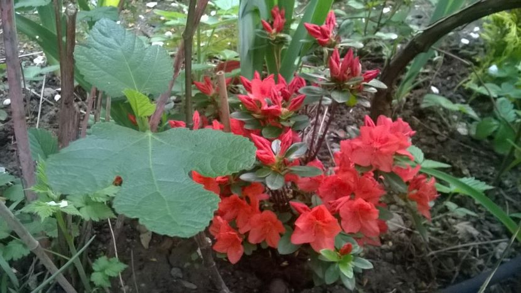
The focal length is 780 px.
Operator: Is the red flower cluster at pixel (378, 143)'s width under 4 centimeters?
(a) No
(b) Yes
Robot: a
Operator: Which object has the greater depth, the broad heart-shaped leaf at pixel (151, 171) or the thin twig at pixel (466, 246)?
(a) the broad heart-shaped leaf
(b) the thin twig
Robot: b
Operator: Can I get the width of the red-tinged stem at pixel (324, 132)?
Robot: 0.4 centimeters.
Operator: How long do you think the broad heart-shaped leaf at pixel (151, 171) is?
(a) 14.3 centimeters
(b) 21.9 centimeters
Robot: a
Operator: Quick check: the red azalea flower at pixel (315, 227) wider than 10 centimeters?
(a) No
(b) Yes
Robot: a
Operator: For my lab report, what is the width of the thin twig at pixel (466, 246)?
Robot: 0.4 centimeters.
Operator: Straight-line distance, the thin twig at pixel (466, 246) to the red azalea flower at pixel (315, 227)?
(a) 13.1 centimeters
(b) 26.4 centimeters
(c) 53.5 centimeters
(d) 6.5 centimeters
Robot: b
